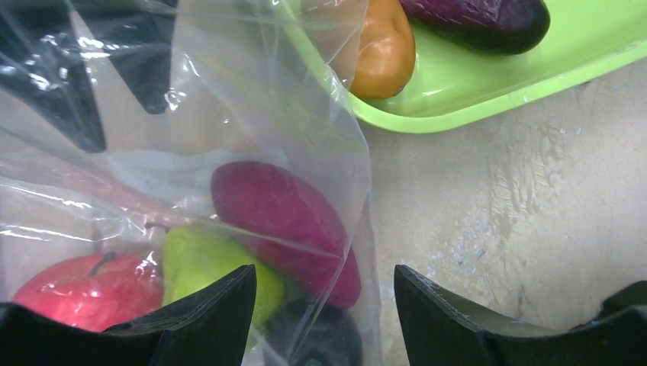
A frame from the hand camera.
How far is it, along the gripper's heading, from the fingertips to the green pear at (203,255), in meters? 0.045 meters forward.
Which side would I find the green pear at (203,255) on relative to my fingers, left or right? I'm going with left.
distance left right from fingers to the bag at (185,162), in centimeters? It's 10.2 centimeters left.
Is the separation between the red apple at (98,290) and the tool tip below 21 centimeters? Yes
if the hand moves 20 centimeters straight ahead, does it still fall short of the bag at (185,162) No
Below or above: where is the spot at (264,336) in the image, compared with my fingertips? The spot at (264,336) appears below the fingertips in the image.
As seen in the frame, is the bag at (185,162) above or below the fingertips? In the frame, the bag at (185,162) is above the fingertips.
